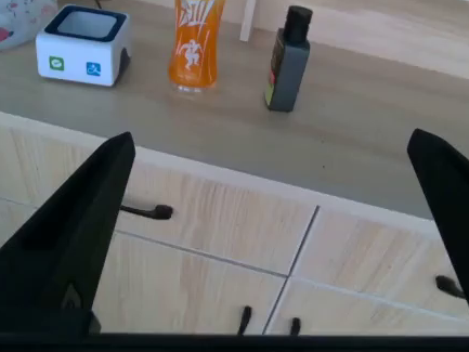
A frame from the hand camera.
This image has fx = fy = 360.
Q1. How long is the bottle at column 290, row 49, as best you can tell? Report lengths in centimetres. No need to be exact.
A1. 14 centimeters.

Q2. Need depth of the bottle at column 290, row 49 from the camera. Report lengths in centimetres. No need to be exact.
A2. 45 centimeters.

